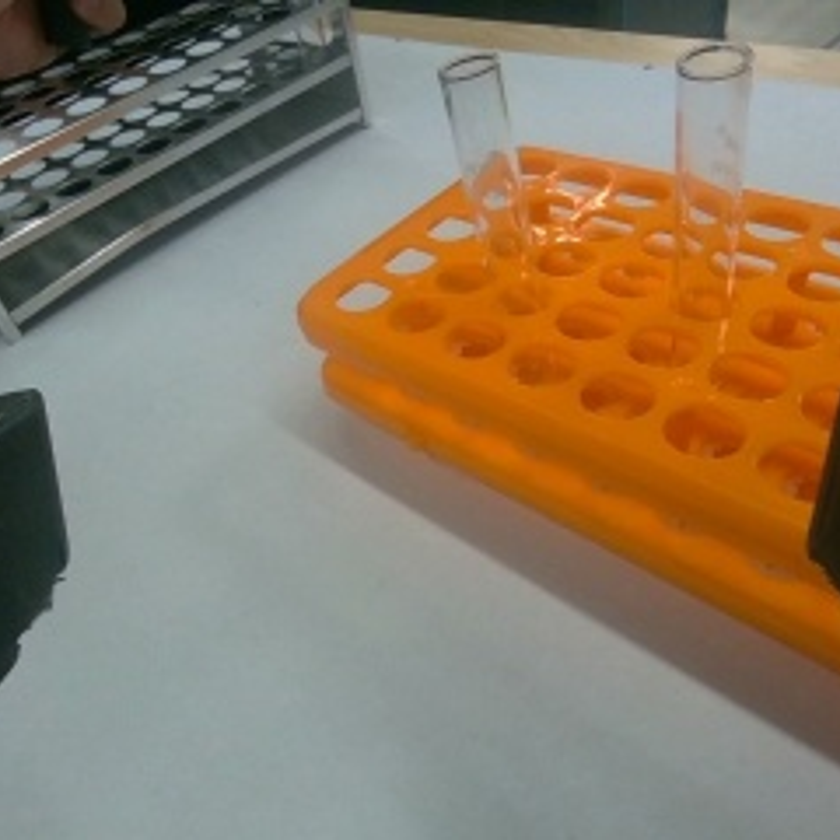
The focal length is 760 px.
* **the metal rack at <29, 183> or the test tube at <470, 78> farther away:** The metal rack.
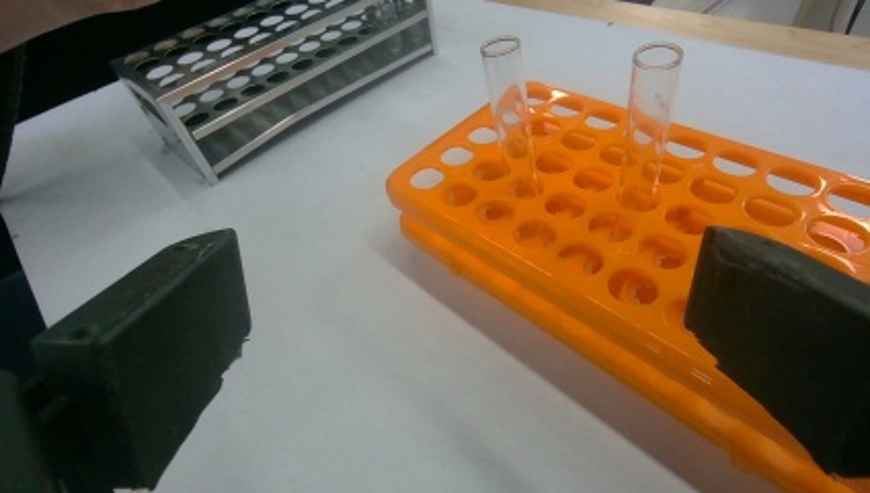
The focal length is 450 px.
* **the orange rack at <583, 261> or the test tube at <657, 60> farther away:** The orange rack.
